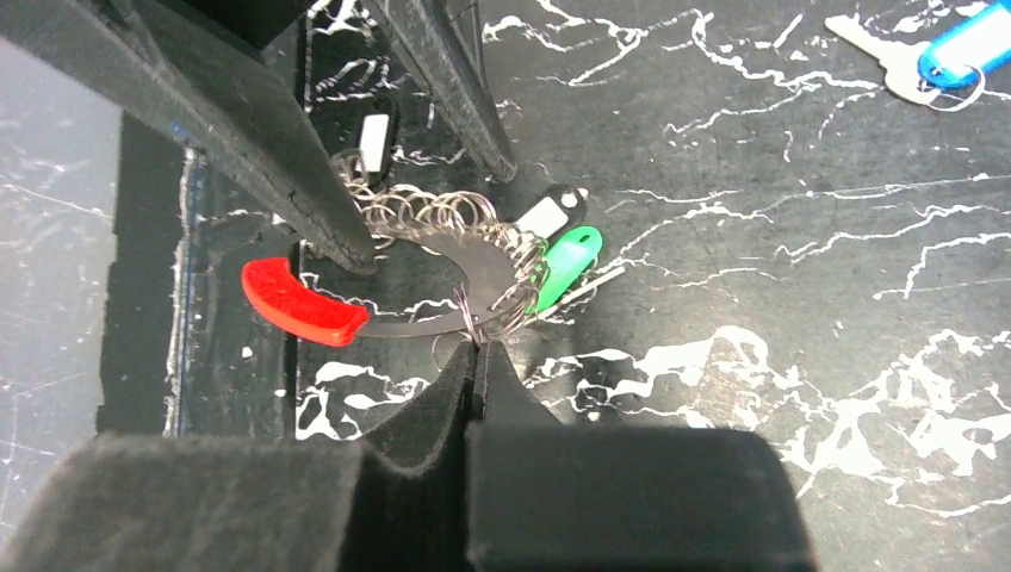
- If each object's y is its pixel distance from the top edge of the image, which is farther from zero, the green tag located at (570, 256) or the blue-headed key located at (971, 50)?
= the green tag
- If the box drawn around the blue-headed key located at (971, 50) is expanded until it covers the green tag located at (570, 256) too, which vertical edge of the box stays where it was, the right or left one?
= right
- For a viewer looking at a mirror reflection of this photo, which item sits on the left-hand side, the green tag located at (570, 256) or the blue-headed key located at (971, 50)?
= the blue-headed key
